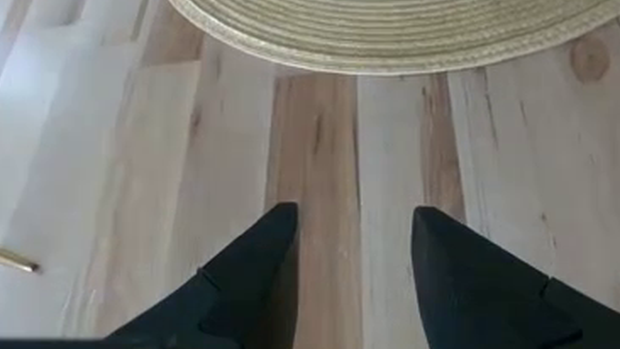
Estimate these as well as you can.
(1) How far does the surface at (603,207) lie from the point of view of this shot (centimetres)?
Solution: 21.8 cm
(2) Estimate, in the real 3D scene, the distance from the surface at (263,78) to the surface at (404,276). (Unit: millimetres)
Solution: 130 mm
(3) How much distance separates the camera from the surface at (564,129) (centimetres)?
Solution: 23.8 cm
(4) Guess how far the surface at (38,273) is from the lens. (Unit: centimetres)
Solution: 26.2 cm
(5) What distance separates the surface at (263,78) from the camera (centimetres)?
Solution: 29.0 cm
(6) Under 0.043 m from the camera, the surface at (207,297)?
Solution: no
